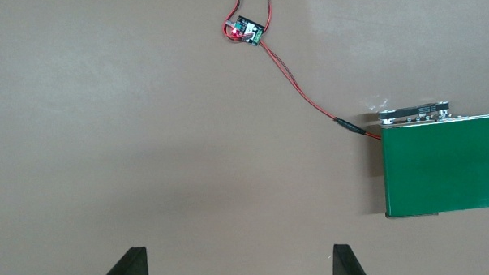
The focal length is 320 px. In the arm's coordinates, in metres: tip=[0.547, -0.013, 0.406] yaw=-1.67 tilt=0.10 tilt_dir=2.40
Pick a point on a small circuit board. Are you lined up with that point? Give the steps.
Small circuit board: at (247, 28)
Where the gripper would land: (270, 129)
Offset right in the image ≈ -0.035 m
Offset up in the image ≈ 0.176 m
Image right, in the arm's axes = (cos(yaw), sin(yaw)) = (cos(-1.67), sin(-1.67)) = (-0.099, -0.995)
Image up, in the arm's axes = (-sin(yaw), cos(yaw)) = (0.995, -0.099)
Move = offset right × image right + offset up × image up = -0.035 × (-0.099, -0.995) + 0.176 × (0.995, -0.099) = (0.179, 0.017) m
Goal = tip + move = (0.547, -0.013) + (0.179, 0.017) = (0.726, 0.004) m
Length of the move = √(0.179² + 0.017²) = 0.180 m
Lined up (within 0.02 m)? 0.180 ≥ 0.02, so no
